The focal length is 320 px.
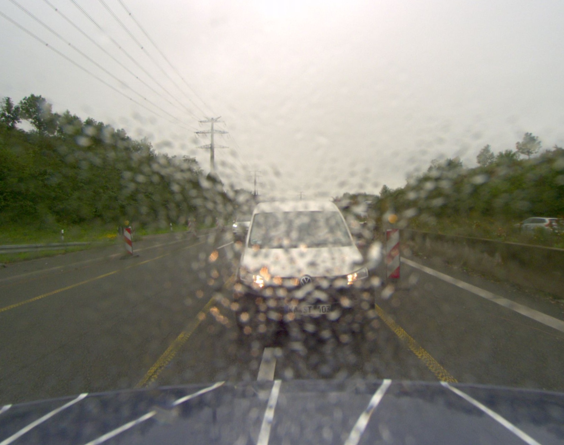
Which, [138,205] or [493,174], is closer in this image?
[138,205]

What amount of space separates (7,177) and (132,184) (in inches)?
547

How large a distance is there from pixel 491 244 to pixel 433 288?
3704 millimetres

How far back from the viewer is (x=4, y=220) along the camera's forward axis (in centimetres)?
2534

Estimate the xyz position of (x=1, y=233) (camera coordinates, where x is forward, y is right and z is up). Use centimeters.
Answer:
(2448, -2148, -85)

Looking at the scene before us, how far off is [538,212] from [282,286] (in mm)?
55968

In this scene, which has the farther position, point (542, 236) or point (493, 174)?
point (493, 174)

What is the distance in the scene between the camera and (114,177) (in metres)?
41.2

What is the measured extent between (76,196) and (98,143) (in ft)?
88.6

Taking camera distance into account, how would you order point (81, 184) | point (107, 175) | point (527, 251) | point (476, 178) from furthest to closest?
1. point (476, 178)
2. point (107, 175)
3. point (81, 184)
4. point (527, 251)

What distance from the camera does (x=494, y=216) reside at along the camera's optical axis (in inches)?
2075

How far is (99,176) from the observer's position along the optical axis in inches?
1534

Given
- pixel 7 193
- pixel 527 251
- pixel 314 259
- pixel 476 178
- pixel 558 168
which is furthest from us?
pixel 476 178

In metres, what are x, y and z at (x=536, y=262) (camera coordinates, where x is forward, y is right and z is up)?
(6.13, 4.75, -0.75)

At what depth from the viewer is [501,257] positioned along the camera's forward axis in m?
7.19

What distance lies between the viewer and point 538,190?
47695 mm

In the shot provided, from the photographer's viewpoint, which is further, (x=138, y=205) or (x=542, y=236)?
(x=138, y=205)

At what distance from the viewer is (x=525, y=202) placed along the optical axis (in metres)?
47.4

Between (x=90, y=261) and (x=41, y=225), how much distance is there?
63.2 ft

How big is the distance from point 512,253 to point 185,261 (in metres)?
10.1

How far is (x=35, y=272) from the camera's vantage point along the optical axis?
1043cm

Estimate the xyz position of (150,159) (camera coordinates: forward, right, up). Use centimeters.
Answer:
(6276, -2584, 1237)

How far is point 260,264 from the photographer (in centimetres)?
429
